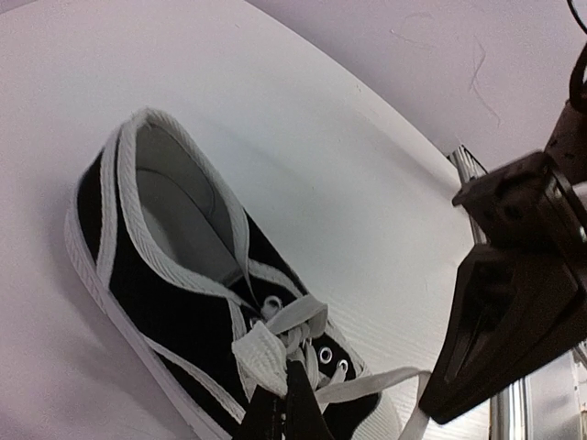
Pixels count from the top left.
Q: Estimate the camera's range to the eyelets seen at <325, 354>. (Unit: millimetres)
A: 146 millimetres
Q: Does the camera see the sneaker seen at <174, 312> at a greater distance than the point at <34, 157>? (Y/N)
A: N
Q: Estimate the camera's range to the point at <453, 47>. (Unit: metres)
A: 0.496 metres
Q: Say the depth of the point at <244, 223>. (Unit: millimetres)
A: 131 millimetres
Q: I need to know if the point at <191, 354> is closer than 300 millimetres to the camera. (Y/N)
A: Y
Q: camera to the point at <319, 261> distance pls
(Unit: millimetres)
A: 249 millimetres
